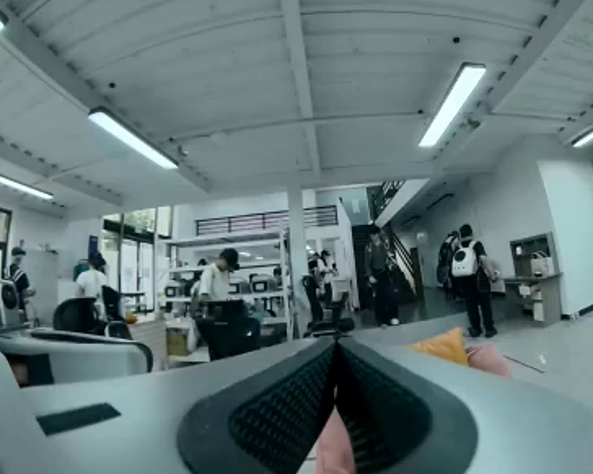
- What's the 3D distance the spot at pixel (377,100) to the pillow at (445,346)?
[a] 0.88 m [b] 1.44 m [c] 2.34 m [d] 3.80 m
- c
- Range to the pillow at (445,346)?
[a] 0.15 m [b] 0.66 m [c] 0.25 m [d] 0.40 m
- b
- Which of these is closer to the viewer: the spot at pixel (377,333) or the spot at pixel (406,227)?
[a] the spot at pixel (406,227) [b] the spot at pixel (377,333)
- b
